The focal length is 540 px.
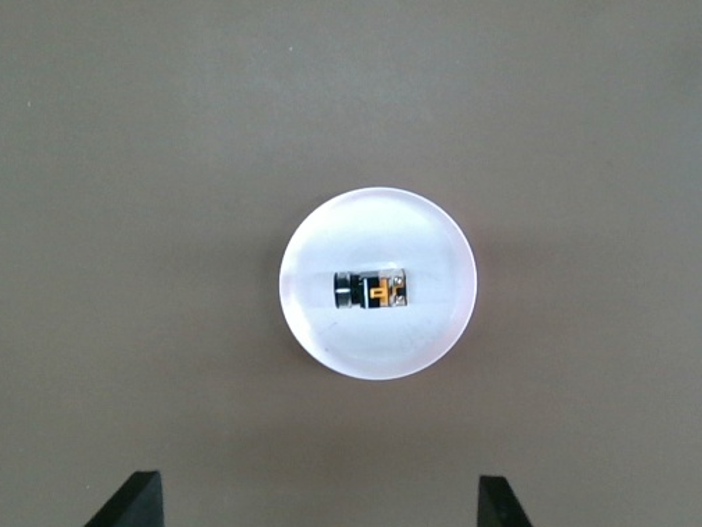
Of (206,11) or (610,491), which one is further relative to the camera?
(610,491)

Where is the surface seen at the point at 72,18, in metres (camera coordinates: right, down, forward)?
(-0.242, -0.213, 0.481)

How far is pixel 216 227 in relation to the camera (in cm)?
51.3

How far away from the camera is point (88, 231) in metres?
0.514

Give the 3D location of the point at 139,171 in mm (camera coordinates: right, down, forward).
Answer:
(-195, -84, 504)

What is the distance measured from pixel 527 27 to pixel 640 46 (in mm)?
102

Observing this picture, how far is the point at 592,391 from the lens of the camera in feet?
1.765

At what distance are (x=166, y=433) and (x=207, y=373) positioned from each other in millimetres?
82

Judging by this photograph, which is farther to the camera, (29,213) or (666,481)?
(666,481)

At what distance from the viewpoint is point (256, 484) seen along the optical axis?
562mm

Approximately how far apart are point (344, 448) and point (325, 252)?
20.8 cm

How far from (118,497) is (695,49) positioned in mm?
561

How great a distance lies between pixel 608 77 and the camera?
0.484 metres

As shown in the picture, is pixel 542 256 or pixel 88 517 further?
pixel 88 517

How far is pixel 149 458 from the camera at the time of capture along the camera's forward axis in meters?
0.557

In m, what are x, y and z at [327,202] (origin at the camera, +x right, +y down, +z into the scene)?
(-0.022, -0.056, 0.506)

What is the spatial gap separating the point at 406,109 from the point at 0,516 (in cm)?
60.3

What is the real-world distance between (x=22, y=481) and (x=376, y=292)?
43.4 cm

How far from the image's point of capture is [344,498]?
1.847 ft

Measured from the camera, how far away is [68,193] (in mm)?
508

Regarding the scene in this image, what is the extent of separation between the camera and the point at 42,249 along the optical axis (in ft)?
1.699

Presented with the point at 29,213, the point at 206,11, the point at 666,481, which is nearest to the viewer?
the point at 206,11

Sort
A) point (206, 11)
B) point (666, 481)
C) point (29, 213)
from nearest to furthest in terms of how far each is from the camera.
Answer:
point (206, 11), point (29, 213), point (666, 481)
